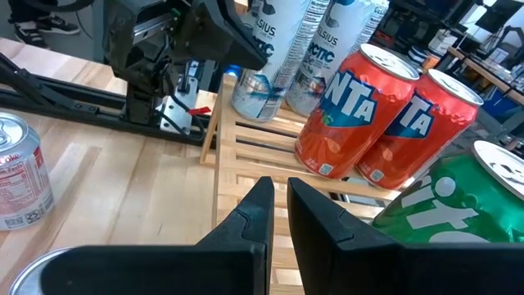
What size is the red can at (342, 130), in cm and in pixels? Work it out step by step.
True size ≈ 12.5 cm
Endpoints: (315, 172), (393, 55)
Size in the image = √((393 − 315)² + (172 − 55)²) = 141 px
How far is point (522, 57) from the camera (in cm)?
257.6
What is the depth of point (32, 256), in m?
0.28
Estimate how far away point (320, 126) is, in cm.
24.3
